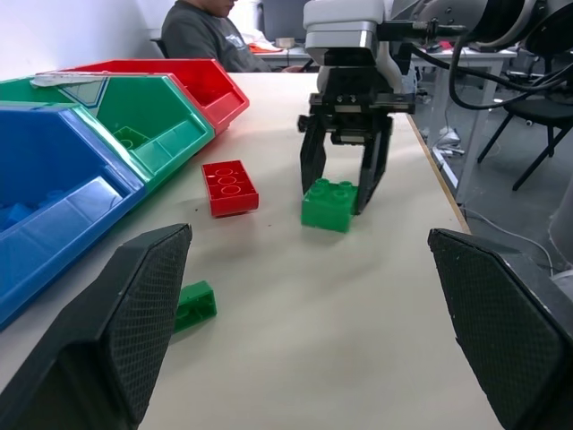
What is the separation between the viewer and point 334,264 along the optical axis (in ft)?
0.66

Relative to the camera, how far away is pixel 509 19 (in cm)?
27.9

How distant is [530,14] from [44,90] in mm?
412

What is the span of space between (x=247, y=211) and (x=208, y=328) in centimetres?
10.6

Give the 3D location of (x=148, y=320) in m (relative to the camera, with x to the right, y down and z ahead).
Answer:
(-0.027, 0.021, 0.070)

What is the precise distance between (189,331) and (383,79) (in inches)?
7.54

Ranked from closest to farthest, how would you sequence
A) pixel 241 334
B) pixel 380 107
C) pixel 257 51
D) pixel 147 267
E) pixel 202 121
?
pixel 147 267 → pixel 241 334 → pixel 380 107 → pixel 202 121 → pixel 257 51

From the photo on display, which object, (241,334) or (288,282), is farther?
(288,282)

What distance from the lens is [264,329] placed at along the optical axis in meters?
0.16

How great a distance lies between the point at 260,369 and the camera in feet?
0.47

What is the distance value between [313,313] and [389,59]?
0.541 ft

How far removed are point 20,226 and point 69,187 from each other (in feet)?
0.24

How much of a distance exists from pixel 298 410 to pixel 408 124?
1.202 feet

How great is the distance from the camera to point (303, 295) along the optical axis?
0.591ft

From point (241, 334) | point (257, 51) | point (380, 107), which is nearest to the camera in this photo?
point (241, 334)

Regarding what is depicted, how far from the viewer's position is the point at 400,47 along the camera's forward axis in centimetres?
23.2

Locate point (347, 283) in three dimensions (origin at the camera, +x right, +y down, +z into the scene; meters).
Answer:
(0.033, 0.036, 0.187)

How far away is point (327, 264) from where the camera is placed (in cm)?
20.2

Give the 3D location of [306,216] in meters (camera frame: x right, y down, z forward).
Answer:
(0.014, 0.000, 0.233)

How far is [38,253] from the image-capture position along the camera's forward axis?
0.501 ft

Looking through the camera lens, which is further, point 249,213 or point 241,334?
point 249,213

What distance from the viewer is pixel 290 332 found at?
0.524ft

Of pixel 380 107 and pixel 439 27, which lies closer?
pixel 439 27
